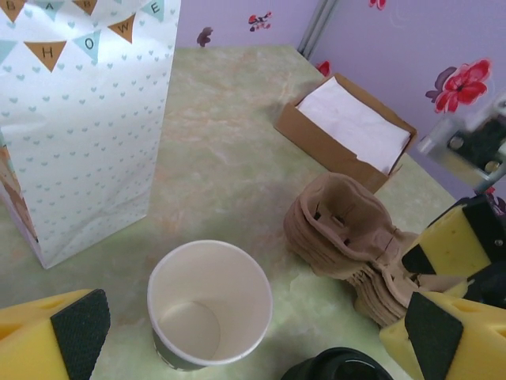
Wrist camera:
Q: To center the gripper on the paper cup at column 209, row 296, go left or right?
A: Left.
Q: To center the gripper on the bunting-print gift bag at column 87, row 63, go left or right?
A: Left.
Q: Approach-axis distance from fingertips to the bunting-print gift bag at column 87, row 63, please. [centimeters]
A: 11.5 centimeters.
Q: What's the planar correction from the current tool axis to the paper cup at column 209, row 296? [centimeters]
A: Left by 4.6 centimeters / down by 16.7 centimeters.
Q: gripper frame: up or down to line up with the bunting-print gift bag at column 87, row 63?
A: Up.
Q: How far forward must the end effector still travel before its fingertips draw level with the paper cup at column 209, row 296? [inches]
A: 5.7 inches.
